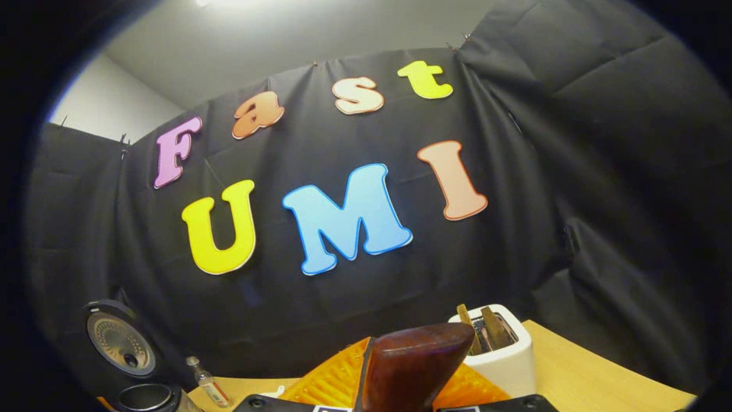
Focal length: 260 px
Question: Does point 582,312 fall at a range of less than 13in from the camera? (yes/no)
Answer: No.

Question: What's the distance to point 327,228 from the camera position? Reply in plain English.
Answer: Roughly 30.2in from the viewpoint.

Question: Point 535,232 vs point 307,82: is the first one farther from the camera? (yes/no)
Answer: No.

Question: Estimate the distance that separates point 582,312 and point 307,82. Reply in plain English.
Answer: Best guess: 57.6in.

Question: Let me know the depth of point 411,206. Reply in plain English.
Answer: It's about 31.2in away.

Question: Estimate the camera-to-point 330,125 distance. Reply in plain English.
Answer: Its depth is about 34.5in.

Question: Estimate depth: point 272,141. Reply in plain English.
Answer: Close to 33.6in.

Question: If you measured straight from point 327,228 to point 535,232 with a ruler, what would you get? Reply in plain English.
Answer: Roughly 27.5in.

